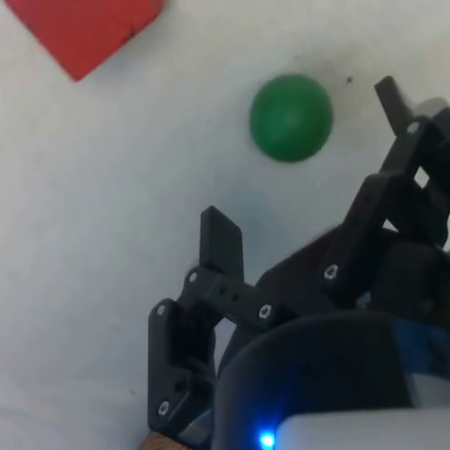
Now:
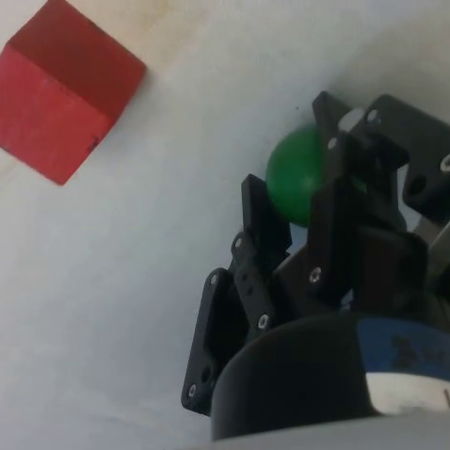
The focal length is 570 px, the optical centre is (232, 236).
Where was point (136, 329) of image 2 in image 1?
[69, 291]
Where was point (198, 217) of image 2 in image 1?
[173, 162]
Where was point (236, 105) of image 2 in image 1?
[244, 45]
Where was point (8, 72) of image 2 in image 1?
out of view
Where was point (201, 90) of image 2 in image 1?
[215, 24]
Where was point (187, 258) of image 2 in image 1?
[150, 208]
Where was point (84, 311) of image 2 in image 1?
[14, 265]
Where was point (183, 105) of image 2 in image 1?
[193, 37]
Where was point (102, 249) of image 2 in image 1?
[60, 189]
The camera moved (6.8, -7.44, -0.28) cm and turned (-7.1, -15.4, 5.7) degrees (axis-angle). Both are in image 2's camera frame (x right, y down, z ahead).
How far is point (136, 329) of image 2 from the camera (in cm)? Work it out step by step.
In image 1: (69, 291)
Lens distortion: small
With the camera's turn undone = (69, 291) rotated by (7.1, 15.4, -5.7) degrees = (229, 227)
Parallax in y = 227 - 329 = -102 px
Pixels from centre = 227 - 236 = -9 px
Depth = (focal length * move down - pixels from centre * move ahead) / parallax = (570 * (-7.44) - (-9) * (-0.28)) / (-102) = (-4240.8 - 2.52) / (-102) = -4243.32 / (-102) = 41.6 cm
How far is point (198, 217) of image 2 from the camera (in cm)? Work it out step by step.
In image 1: (173, 162)
Lens distortion: small
With the camera's turn undone = (173, 162) rotated by (7.1, 15.4, -5.7) degrees = (317, 86)
Parallax in y = 86 - 217 = -131 px
Pixels from centre = 86 - 236 = -150 px
Depth = (focal length * move down - pixels from centre * move ahead) / parallax = (570 * (-7.44) - (-150) * (-0.28)) / (-131) = (-4240.8 - 42) / (-131) = -4282.8 / (-131) = 32.7 cm
